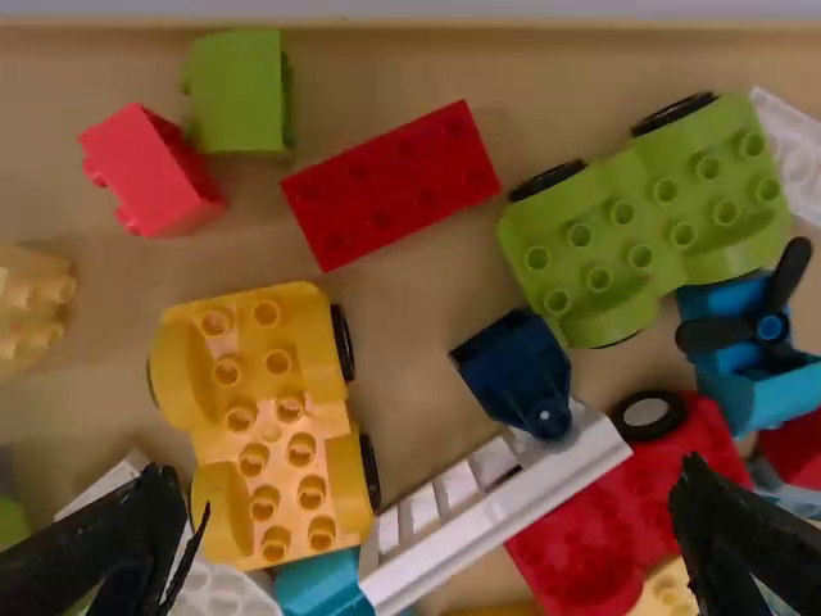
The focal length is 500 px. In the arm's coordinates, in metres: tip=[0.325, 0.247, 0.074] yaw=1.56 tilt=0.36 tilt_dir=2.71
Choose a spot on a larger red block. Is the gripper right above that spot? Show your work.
Larger red block: at (357, 202)
Spot straight below the gripper: (384, 369)
Error right in the image ≈ -0.010 m
Error up in the image ≈ 0.062 m
Image right, in the arm's axes = (cos(yaw), sin(yaw)) = (cos(1.56), sin(1.56)) = (0.011, 1.000)
Image up, in the arm's axes = (-sin(yaw), cos(yaw)) = (-1.000, 0.011)
Move = error right × image right + error up × image up = -0.010 × (0.011, 1.000) + 0.062 × (-1.000, 0.011) = (-0.062, -0.009) m
New position = tip + move = (0.325, 0.247) + (-0.062, -0.009) = (0.263, 0.238) m
Distance to move = √((-0.062)² + (-0.009)²) = 0.063 m
Lined up (within 0.02 m)? 0.063 ≥ 0.02, so no
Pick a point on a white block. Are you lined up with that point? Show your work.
White block: at (526, 478)
Spot straight below the gripper: (384, 369)
Error right in the image ≈ 0.043 m
Error up in the image ≈ -0.029 m
Image right, in the arm's axes = (cos(yaw), sin(yaw)) = (cos(1.56), sin(1.56)) = (0.011, 1.000)
Image up, in the arm's axes = (-sin(yaw), cos(yaw)) = (-1.000, 0.011)
Move = error right × image right + error up × image up = 0.043 × (0.011, 1.000) + (-0.029) × (-1.000, 0.011) = (0.029, 0.043) m
New position = tip + move = (0.325, 0.247) + (0.029, 0.043) = (0.354, 0.290) m
Distance to move = √(0.029² + 0.043²) = 0.052 m
Lined up (within 0.02 m)? 0.052 ≥ 0.02, so no
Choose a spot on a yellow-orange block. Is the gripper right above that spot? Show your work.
Yellow-orange block: at (244, 366)
Spot straight below the gripper: (384, 369)
Error right in the image ≈ -0.048 m
Error up in the image ≈ 0.008 m
Image right, in the arm's axes = (cos(yaw), sin(yaw)) = (cos(1.56), sin(1.56)) = (0.011, 1.000)
Image up, in the arm's axes = (-sin(yaw), cos(yaw)) = (-1.000, 0.011)
Move = error right × image right + error up × image up = -0.048 × (0.011, 1.000) + 0.008 × (-1.000, 0.011) = (-0.009, -0.048) m
New position = tip + move = (0.325, 0.247) + (-0.009, -0.048) = (0.316, 0.199) m
Distance to move = √((-0.009)² + (-0.048)²) = 0.049 m
Lined up (within 0.02 m)? 0.049 ≥ 0.02, so no
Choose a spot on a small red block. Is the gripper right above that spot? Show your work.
Small red block: at (790, 448)
Spot straight below the gripper: (384, 369)
Error right in the image ≈ 0.162 m
Error up in the image ≈ -0.035 m
Image right, in the arm's axes = (cos(yaw), sin(yaw)) = (cos(1.56), sin(1.56)) = (0.011, 1.000)
Image up, in the arm's axes = (-sin(yaw), cos(yaw)) = (-1.000, 0.011)
Move = error right × image right + error up × image up = 0.162 × (0.011, 1.000) + (-0.035) × (-1.000, 0.011) = (0.037, 0.162) m
New position = tip + move = (0.325, 0.247) + (0.037, 0.162) = (0.362, 0.409) m
Distance to move = √(0.037² + 0.162²) = 0.166 m
Lined up (within 0.02 m)? 0.166 ≥ 0.02, so no
